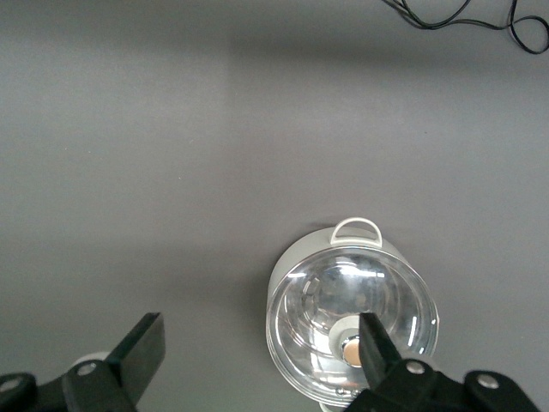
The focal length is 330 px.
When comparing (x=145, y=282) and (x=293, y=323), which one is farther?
(x=145, y=282)

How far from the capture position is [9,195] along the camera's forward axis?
0.59 m

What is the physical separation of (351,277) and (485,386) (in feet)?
1.61

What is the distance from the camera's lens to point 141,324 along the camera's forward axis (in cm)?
13.8

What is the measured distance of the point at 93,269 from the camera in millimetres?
602

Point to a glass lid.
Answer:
(352, 322)

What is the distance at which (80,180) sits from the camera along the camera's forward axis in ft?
1.90

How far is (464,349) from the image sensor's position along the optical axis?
0.60 m

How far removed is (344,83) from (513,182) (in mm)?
332

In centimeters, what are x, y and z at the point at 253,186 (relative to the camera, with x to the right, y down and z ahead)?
(-4.0, -3.5, 57.2)

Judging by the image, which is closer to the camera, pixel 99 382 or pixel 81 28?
pixel 99 382

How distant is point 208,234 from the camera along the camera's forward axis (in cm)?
58.7

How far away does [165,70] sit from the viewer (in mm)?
549

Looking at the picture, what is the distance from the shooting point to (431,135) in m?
0.55

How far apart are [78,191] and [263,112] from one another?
0.35 meters

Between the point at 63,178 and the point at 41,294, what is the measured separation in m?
0.23

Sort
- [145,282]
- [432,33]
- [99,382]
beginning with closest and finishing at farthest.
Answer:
[99,382]
[432,33]
[145,282]

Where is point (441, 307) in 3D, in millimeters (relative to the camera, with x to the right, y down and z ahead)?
(296, 180, 593)
